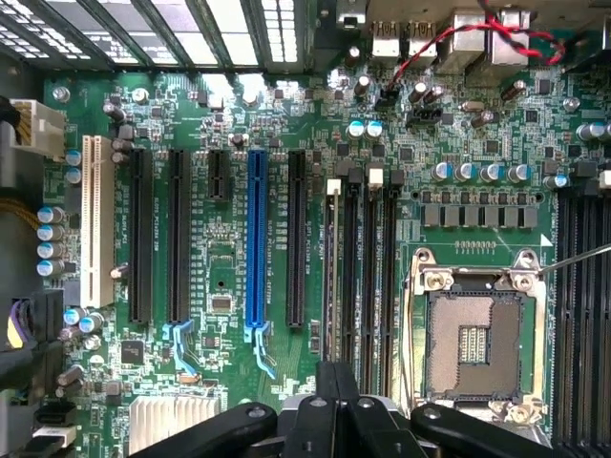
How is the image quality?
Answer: The scene is brightly lit and mostly clear, though fine details look a little soft and grainy.
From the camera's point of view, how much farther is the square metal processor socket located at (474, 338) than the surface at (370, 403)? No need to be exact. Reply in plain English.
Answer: The depth gap between the surface at (370, 403) and the farther square metal processor socket located at (474, 338) is 10 centimeters.
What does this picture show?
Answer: It shows a green computer motherboard seen from above, with a black gripper reaching in from the bottom edge.
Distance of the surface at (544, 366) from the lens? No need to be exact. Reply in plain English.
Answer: In camera coordinates, the surface at (544, 366) has a depth of 20 centimeters.
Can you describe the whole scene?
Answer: A green circuit board fills most of the view, with a row of white, black and blue expansion slots on the left and an uncovered processor socket on the right, between banks of long dark memory slots. A red and black cable crosses above metal ports at the top, and a slotted metal panel is at the top left. A black gripper comes in at the bottom, near a pale finned heatsink.
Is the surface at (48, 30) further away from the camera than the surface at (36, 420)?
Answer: no
